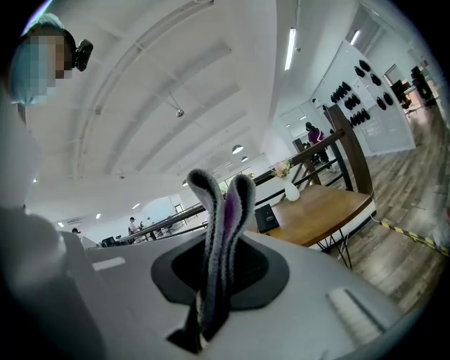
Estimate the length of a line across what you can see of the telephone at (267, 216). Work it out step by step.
Real span ~ 14.9 cm
Endpoints: (256, 222), (274, 214)
Span in the image = sqrt((274 - 256)**2 + (222 - 214)**2) = 20 px
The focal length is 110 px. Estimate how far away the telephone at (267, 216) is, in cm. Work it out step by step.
Distance = focal length * real span / span in the image = 110 * 14.9 / 20 = 82.0 cm
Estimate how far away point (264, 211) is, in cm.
84.0
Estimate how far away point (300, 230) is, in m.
0.50
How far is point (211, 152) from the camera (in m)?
6.31
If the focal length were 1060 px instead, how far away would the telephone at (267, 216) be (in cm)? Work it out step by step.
Distance = focal length * real span / span in the image = 1060 * 14.9 / 20 = 789.7 cm
